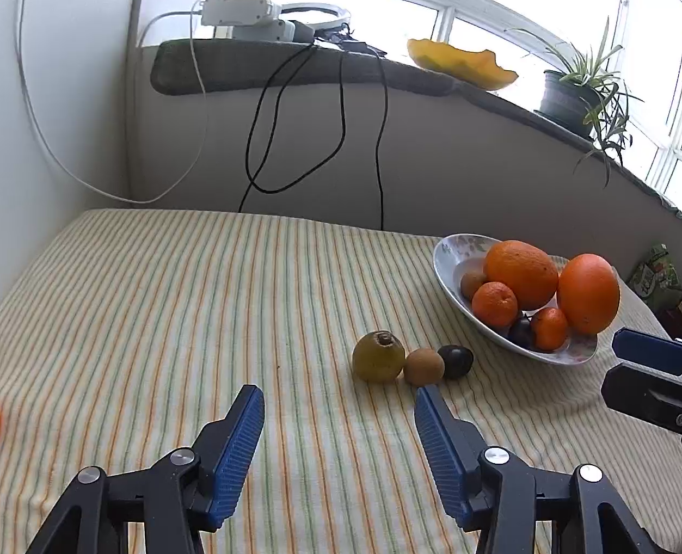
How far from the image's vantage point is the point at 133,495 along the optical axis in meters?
0.056

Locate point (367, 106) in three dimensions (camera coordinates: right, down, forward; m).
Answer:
(0.036, -0.233, 0.414)

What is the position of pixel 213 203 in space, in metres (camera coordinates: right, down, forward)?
(-0.184, -0.110, 0.455)

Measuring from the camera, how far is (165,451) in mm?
135

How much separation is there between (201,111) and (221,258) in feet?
0.842

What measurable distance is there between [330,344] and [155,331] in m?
0.120

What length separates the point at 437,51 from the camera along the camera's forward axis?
16.14 inches

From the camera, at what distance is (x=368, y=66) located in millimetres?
384

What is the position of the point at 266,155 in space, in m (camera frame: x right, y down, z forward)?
(-0.100, -0.166, 0.430)

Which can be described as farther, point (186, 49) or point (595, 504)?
point (186, 49)

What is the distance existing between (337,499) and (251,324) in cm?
13.1

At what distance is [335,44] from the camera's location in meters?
0.452

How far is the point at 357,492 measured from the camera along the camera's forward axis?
5.49 inches

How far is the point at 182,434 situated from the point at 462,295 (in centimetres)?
24.0

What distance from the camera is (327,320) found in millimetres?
241

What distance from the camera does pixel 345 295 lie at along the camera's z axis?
26.8cm

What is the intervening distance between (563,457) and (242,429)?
0.211 m

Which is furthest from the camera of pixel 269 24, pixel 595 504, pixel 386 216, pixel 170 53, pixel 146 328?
pixel 386 216

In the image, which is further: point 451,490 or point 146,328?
point 146,328

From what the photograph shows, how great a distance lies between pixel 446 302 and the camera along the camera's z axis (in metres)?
0.287

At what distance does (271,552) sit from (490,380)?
0.605ft

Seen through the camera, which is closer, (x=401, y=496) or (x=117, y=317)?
(x=401, y=496)

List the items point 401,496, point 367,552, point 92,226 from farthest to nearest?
point 92,226 > point 401,496 > point 367,552
